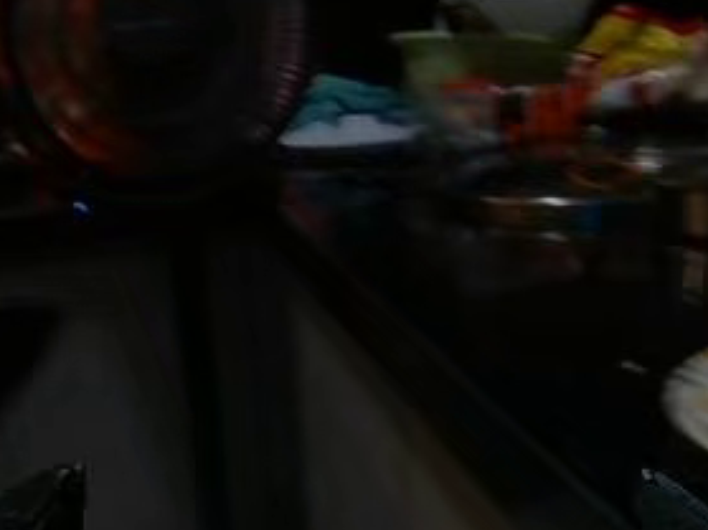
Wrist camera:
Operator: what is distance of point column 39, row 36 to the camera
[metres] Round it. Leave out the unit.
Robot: 0.89
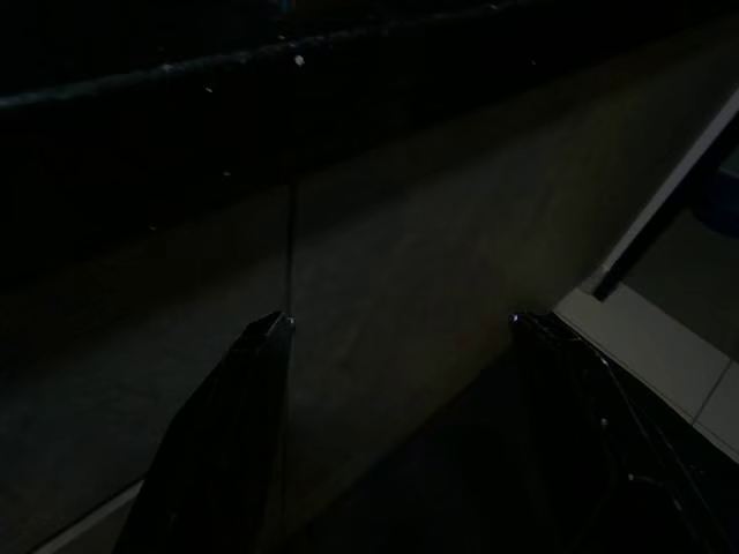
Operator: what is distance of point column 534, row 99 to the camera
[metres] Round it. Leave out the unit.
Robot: 0.31
